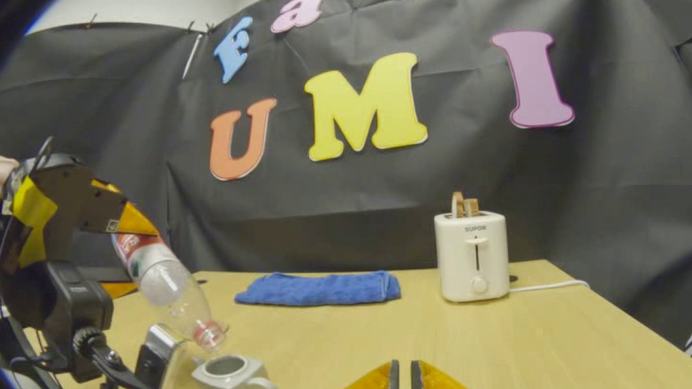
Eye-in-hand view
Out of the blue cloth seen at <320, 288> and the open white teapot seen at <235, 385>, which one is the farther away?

blue cloth

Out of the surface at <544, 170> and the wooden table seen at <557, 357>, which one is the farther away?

surface at <544, 170>

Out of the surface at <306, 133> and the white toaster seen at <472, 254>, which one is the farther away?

surface at <306, 133>

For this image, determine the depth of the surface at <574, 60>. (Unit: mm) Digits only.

488

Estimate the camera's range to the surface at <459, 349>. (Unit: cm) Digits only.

29.0

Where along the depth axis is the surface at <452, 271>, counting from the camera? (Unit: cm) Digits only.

45.8

